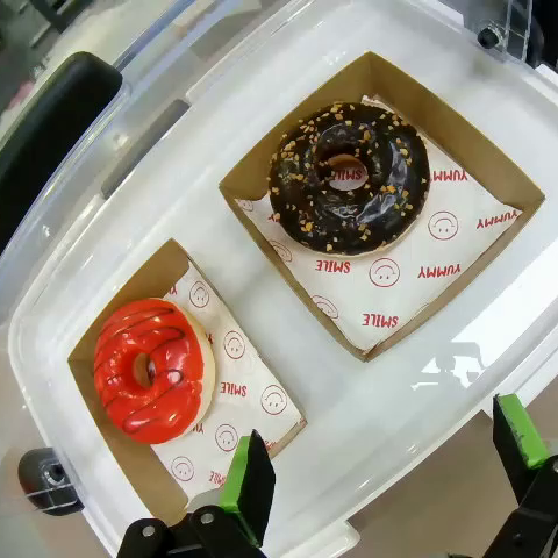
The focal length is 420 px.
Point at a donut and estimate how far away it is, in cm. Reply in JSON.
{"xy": [329, 220], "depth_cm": 22.6}
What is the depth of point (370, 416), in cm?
23.5
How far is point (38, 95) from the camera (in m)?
0.067
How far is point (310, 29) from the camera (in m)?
0.279
